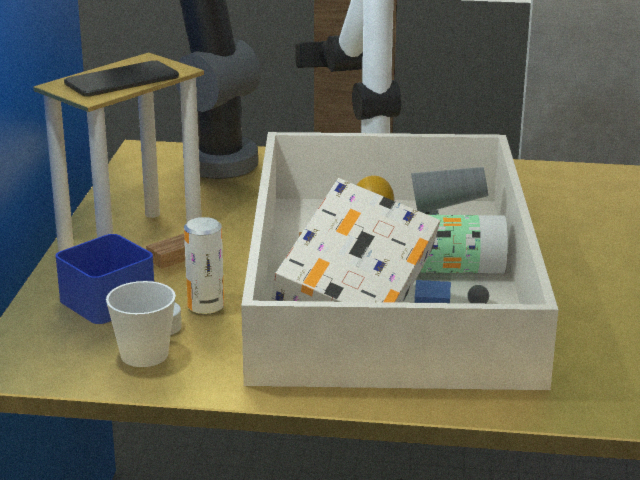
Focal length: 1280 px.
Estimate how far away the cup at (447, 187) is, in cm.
199.1
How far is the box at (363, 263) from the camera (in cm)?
174.5
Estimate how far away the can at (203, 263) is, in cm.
184.7
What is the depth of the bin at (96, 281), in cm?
191.4
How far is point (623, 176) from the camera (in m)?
2.295
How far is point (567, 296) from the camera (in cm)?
189.2
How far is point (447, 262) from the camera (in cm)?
190.8
